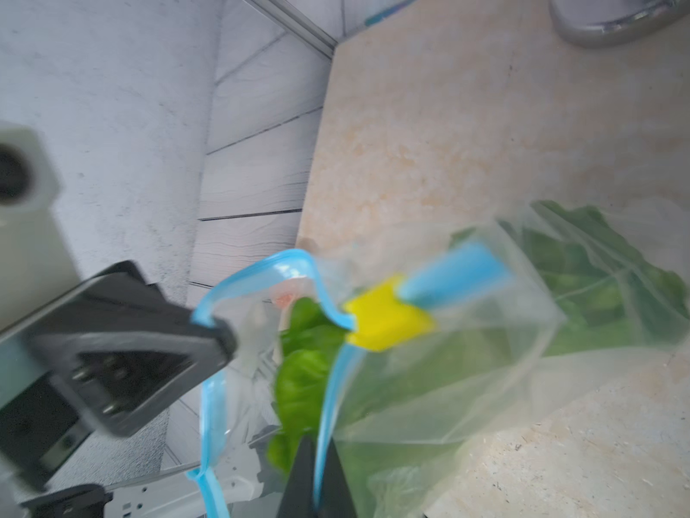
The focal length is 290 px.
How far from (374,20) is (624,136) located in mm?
449

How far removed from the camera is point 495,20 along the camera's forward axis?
15.54 inches

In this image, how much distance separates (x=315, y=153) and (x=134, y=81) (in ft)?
1.130

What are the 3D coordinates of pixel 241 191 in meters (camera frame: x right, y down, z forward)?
(-0.224, -0.133, 0.607)

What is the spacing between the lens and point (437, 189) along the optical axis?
42.5 centimetres

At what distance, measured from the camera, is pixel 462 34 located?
426mm

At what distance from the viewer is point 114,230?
484 millimetres

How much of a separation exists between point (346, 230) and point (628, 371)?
1.309 ft

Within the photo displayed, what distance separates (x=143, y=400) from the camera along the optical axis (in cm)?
11.5

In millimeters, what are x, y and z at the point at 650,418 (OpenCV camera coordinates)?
(253, 124, 260)

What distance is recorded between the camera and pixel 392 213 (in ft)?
1.572

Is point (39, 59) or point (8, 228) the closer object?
point (8, 228)

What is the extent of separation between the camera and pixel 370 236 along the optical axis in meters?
0.498

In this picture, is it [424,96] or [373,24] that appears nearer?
[424,96]

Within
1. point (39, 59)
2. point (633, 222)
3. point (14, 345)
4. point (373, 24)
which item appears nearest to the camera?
point (14, 345)

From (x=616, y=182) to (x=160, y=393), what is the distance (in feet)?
1.280

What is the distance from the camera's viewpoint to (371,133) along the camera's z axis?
1.740ft
